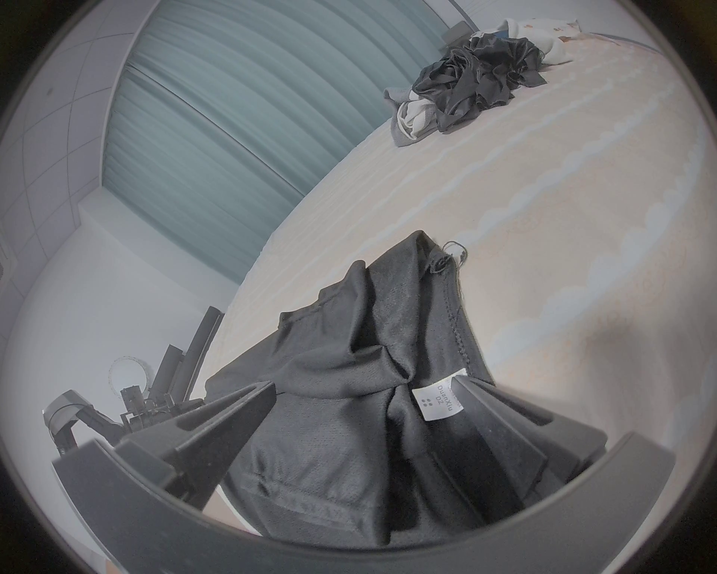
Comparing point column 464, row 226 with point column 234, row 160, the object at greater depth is point column 234, row 160.
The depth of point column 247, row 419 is 0.066 metres.
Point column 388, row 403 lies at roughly 0.094 metres from the camera.
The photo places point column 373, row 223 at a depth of 0.240 metres.
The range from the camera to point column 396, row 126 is 0.322 metres.
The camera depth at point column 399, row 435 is 0.080 metres.
